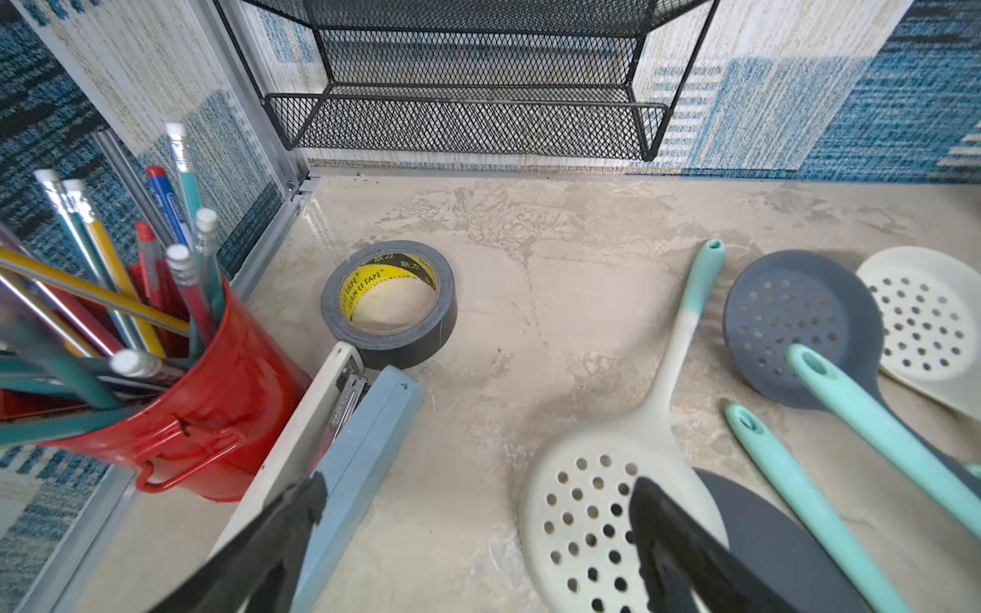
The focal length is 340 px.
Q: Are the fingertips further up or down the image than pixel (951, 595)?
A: up
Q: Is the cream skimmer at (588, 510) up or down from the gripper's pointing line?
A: down
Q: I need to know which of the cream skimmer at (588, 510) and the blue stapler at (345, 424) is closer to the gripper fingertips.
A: the cream skimmer
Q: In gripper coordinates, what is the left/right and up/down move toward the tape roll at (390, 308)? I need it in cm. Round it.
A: left 7 cm, down 5 cm
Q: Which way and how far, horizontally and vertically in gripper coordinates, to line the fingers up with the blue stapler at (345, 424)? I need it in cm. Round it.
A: left 8 cm, down 7 cm
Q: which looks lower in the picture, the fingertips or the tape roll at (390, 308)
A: the fingertips
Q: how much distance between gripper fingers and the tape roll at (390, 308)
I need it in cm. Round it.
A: about 21 cm
